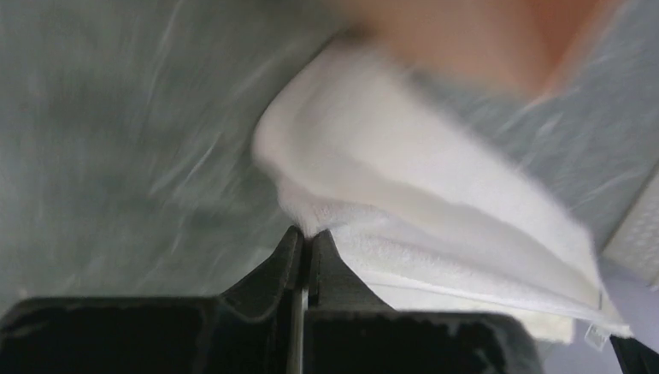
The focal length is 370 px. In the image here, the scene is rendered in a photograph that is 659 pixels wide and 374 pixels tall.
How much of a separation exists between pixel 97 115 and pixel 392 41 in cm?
13.6

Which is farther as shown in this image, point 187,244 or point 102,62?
point 187,244

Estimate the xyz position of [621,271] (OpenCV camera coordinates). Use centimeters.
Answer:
(62.1, 18.0, 77.7)

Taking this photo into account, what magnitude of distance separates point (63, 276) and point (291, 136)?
119 millimetres

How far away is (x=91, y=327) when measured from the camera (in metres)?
0.03

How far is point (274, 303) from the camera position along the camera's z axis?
72 mm

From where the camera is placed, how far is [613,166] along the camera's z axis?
480 mm

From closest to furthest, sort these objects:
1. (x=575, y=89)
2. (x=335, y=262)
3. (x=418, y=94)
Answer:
1. (x=335, y=262)
2. (x=418, y=94)
3. (x=575, y=89)

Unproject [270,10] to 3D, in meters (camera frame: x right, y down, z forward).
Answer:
(-0.025, -0.075, 0.157)

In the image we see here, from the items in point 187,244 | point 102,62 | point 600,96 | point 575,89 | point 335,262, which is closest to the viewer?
point 335,262

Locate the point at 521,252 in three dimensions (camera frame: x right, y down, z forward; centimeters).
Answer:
(19.5, 6.6, 37.2)

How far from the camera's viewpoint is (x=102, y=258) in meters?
0.16

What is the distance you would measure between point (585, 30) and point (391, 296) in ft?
0.73

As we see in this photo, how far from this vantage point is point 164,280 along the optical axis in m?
0.18

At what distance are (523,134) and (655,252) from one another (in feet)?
1.50

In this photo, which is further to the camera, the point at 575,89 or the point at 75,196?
the point at 575,89

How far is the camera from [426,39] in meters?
0.16

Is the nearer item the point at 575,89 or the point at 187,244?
the point at 187,244

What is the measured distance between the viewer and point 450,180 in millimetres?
285

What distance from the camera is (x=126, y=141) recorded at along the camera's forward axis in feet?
0.48

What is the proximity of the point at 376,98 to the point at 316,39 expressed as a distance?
2.06 inches

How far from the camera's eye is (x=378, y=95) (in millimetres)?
210

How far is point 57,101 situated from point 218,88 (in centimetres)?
5.8
